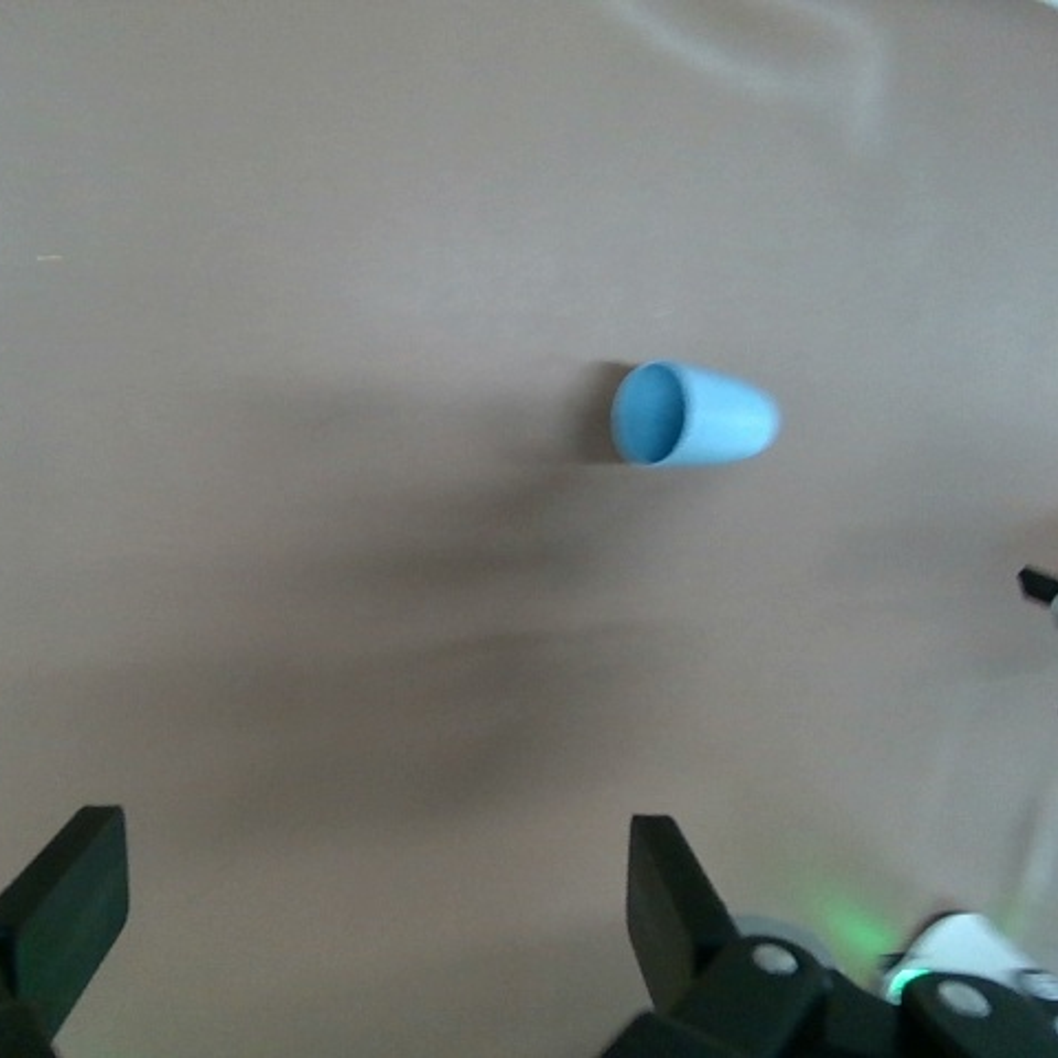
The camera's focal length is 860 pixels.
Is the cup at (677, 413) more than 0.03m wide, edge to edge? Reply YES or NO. YES
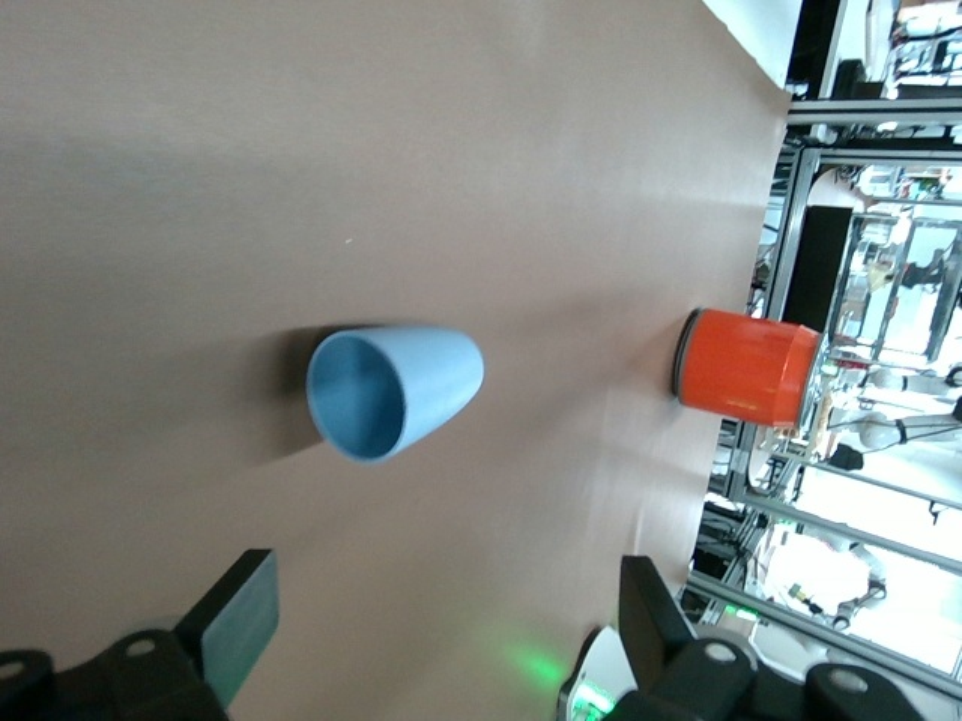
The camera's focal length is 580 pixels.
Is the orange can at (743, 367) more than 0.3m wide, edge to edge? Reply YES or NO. NO
